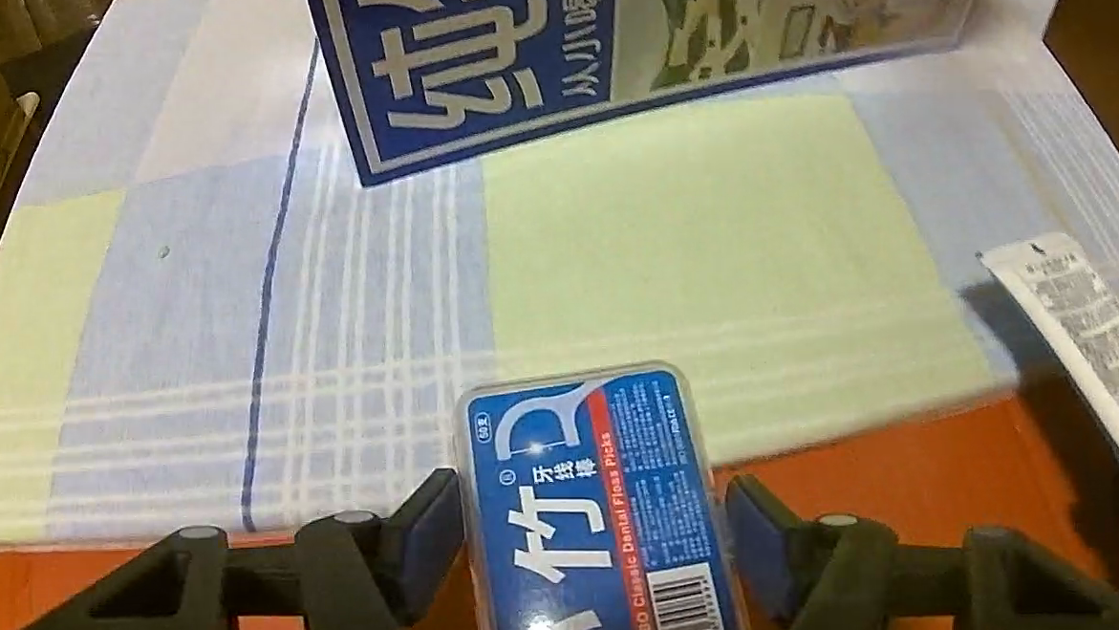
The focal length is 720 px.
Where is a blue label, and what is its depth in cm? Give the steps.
Location: (602, 553)
Opposite edges: (480, 559), (713, 524)
Size in pixels = sqrt((713 - 480)^2 + (559 - 524)^2) = 236 px
Real size: about 4.4 cm
Depth = focal length * real size / size in pixels = 720 * 4.4 / 236 = 13.4 cm
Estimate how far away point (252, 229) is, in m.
0.226
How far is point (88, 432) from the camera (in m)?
0.181
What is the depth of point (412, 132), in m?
0.224
